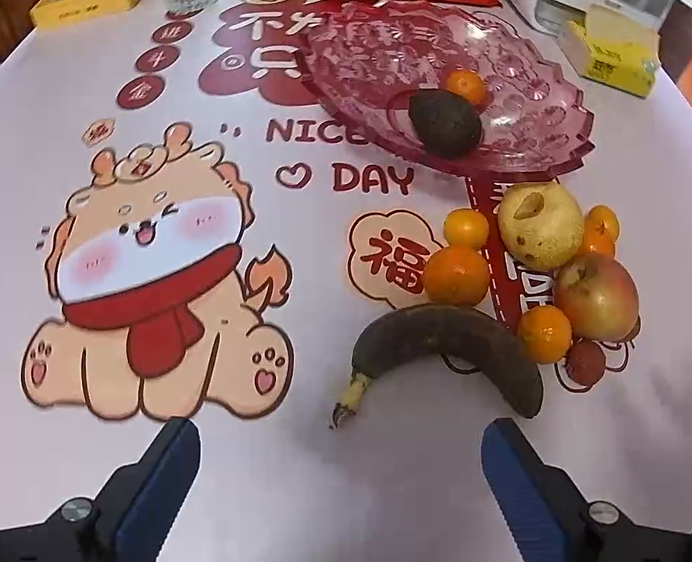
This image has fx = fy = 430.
the yellow apple at (540, 223) camera range (millimeters): 283
depth to the dark avocado at (444, 122) (millimeters): 330
the red apple at (597, 294) camera distance (millimeters): 257
the small orange at (464, 84)-the yellow tissue box at (608, 49) closer to camera: small orange
nearest pick (the blackened banana at (448, 341), the spot at pixel (433, 94)): blackened banana at (448, 341)
the spot at pixel (683, 352) observed depth (millimeters): 308
